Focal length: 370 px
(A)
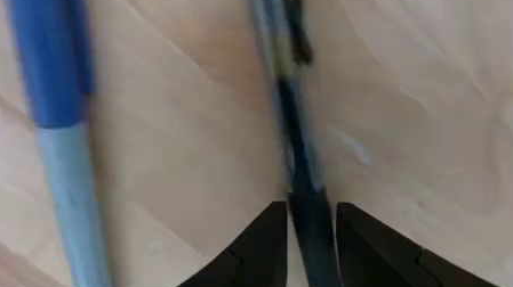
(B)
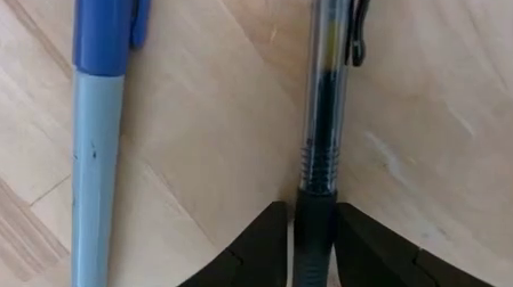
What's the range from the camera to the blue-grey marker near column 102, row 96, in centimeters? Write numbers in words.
nine centimetres
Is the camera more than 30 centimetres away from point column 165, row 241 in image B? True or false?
false
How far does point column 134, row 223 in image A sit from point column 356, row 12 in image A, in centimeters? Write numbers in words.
ten centimetres
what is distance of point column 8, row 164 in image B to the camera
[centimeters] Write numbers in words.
eleven centimetres
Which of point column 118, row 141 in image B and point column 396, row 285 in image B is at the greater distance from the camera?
point column 118, row 141 in image B
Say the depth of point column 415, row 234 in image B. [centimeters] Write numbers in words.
ten centimetres
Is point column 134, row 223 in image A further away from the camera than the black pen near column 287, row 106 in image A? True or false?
true
